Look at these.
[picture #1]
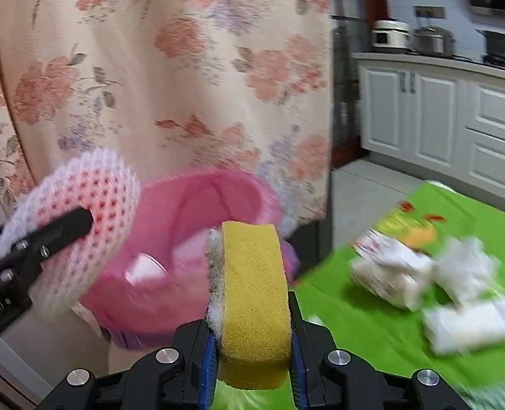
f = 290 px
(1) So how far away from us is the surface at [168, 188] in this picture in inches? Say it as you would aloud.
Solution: seventeen inches
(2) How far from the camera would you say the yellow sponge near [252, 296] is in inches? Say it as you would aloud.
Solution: four inches
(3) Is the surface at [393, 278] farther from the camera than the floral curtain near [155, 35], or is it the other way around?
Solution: the floral curtain near [155, 35]
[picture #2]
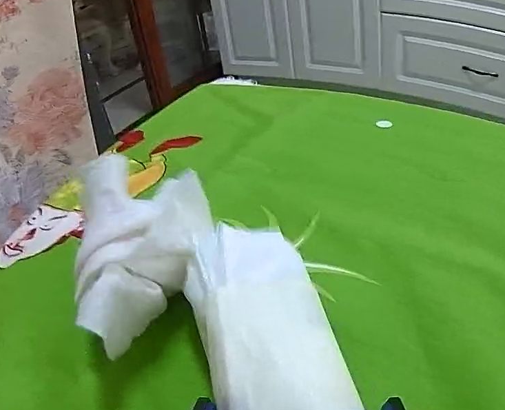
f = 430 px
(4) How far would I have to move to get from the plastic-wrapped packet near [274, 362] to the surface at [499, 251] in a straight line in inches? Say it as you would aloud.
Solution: five inches
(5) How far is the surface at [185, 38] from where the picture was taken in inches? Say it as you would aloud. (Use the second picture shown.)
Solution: seventy-nine inches
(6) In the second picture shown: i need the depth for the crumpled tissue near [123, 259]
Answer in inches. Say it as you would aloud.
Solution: five inches
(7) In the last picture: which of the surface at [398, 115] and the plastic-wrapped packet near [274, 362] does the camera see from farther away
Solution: the surface at [398, 115]
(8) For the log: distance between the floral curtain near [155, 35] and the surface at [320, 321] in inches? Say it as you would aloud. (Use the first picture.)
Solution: eighteen inches
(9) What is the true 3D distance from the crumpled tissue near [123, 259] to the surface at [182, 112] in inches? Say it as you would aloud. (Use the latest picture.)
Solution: eight inches
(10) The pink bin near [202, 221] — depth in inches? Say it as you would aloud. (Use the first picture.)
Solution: seventeen inches
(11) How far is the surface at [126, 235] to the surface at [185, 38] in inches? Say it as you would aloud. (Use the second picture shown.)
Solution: eighty-two inches
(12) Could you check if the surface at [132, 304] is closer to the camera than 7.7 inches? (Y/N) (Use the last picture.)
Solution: Y
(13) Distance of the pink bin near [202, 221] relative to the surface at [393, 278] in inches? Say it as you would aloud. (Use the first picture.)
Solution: eleven inches
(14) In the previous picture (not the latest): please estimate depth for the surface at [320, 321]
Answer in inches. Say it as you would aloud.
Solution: ten inches
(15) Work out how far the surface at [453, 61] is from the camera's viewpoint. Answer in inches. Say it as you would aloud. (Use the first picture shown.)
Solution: forty-five inches
